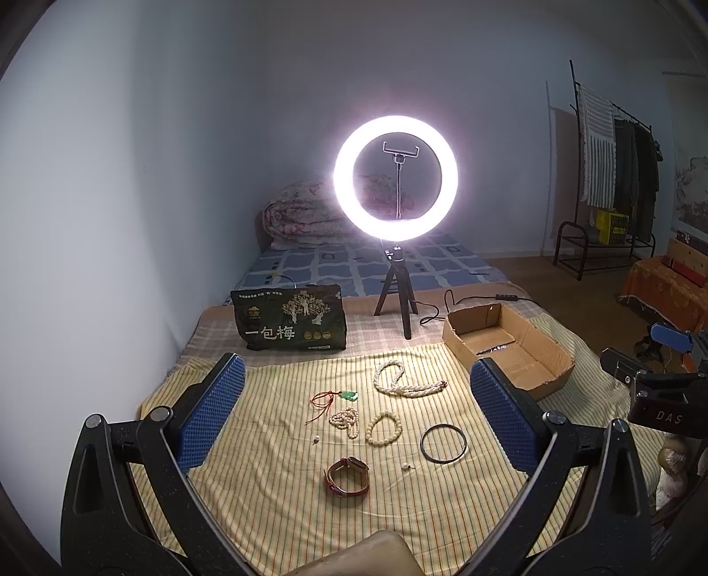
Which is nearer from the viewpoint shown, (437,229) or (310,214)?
(310,214)

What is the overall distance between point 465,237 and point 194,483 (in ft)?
6.868

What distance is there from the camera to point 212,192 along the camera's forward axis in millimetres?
797

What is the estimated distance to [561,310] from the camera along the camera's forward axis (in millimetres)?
1224

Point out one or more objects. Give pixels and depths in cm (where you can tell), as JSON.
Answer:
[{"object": "dark snack bag", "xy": [289, 319], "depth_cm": 55.7}, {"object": "brown-strap watch", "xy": [348, 476], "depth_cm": 30.4}, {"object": "long white bead necklace", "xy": [415, 391]}, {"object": "green pendant", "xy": [350, 396], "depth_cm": 44.8}, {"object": "dark bangle", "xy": [443, 443]}, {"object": "cream bead bracelet", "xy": [383, 429]}]

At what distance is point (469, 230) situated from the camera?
75.85 inches

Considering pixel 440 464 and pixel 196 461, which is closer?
pixel 196 461

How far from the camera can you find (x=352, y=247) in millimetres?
1306

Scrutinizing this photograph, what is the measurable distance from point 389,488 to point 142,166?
0.739m

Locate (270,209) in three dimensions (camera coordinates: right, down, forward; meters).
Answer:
(-0.402, -0.337, 1.235)

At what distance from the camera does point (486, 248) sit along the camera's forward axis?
6.553ft

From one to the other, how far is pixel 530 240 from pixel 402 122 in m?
2.081

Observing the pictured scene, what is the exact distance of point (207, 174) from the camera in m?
0.752

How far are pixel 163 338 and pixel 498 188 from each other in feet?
7.158

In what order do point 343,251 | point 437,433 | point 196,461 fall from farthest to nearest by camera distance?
point 343,251 → point 437,433 → point 196,461

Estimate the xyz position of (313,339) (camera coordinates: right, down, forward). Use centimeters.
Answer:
(-8.6, 12.5, 56.3)

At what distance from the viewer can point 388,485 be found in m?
0.286

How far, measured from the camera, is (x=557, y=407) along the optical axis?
1.130 ft
